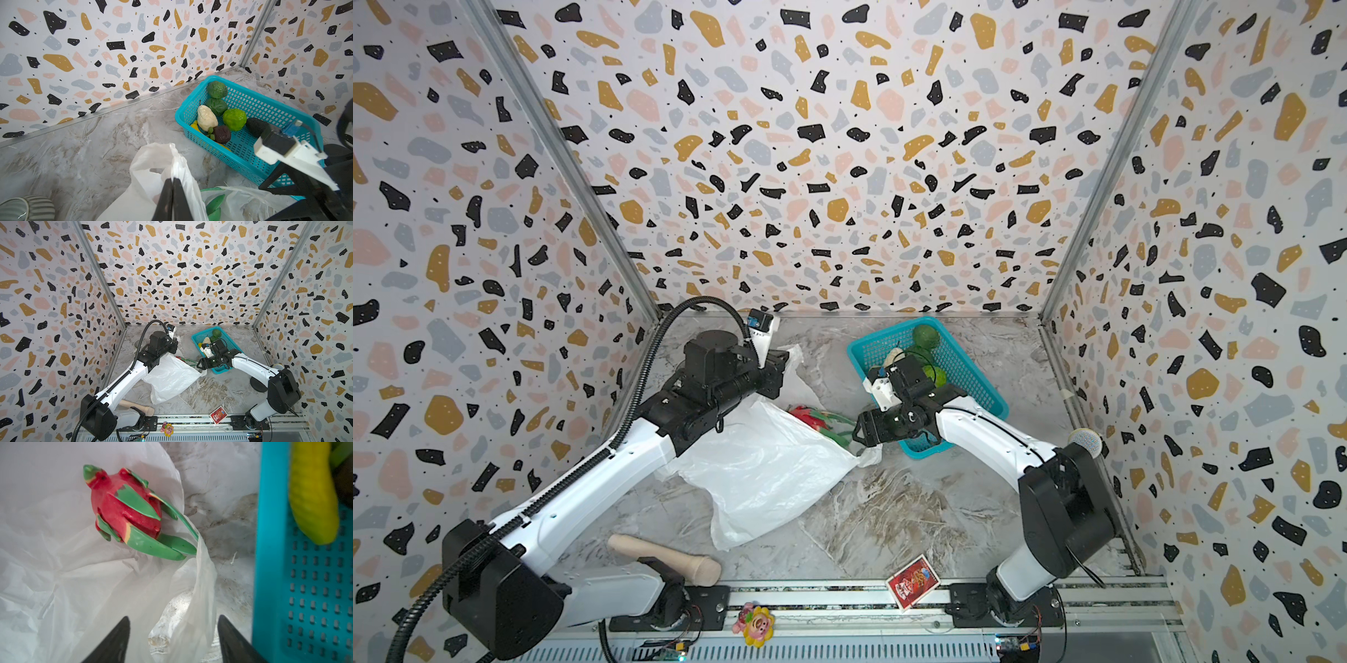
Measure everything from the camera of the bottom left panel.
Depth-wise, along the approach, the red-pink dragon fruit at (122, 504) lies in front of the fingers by 98 millimeters.
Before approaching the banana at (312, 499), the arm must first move 131 millimeters to the right and 76 millimeters up.
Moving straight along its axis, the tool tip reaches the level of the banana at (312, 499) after 60 millimeters.
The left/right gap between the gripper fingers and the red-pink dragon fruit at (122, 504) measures 61 millimeters to the left.
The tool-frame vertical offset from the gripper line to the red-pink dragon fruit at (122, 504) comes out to 67 millimeters up.
